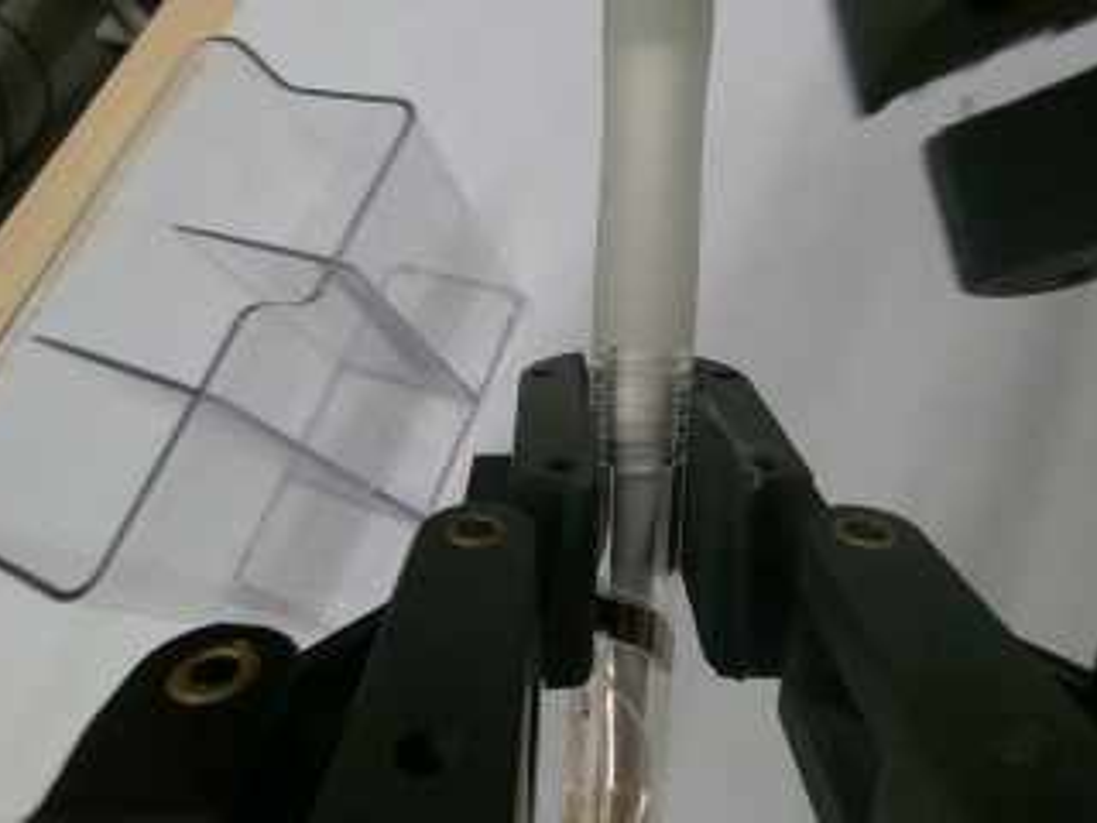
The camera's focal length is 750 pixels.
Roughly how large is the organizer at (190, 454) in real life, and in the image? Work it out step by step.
Actual span ≈ 12.6 cm
Edges: (111, 601), (388, 100)
Apparent span = √((388 - 111)² + (601 - 100)²) = 572 px
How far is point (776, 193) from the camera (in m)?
0.244
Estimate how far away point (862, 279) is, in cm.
22.4
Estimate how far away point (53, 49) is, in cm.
163.8
